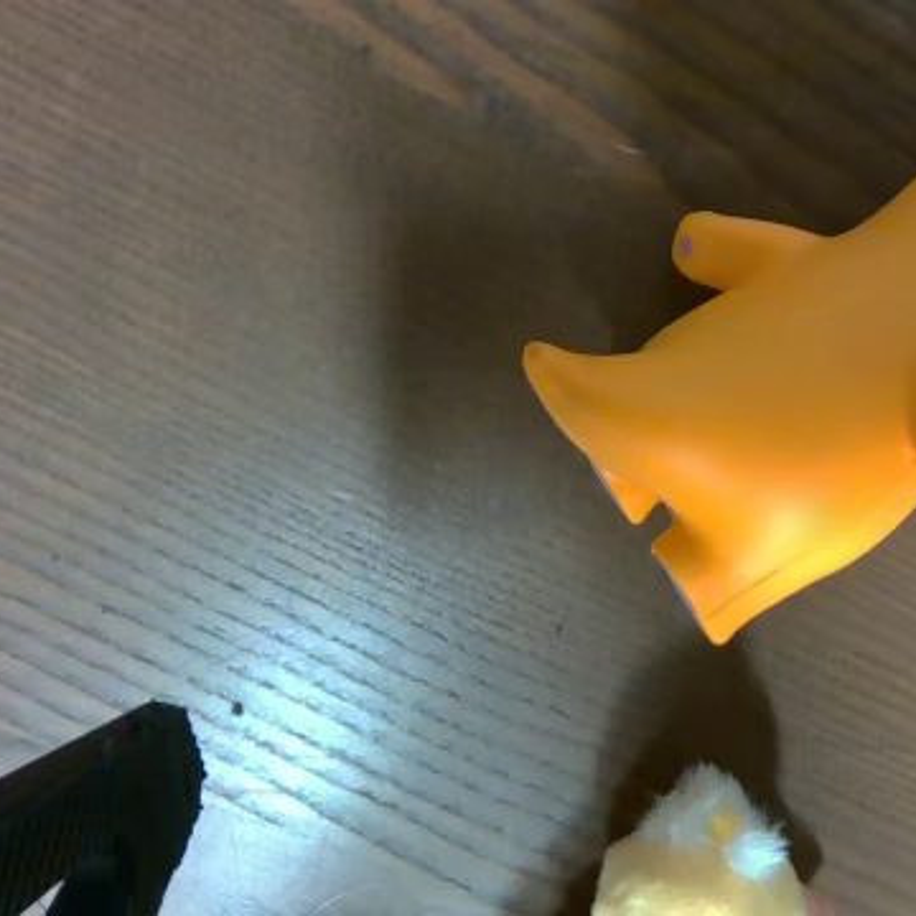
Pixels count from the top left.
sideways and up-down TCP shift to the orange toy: right by 5.0 centimeters and up by 1.6 centimeters
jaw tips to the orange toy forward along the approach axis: 7.1 centimeters
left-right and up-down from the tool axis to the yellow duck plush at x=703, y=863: right by 2.7 centimeters and down by 8.0 centimeters
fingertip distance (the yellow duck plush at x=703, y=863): 9.7 centimeters
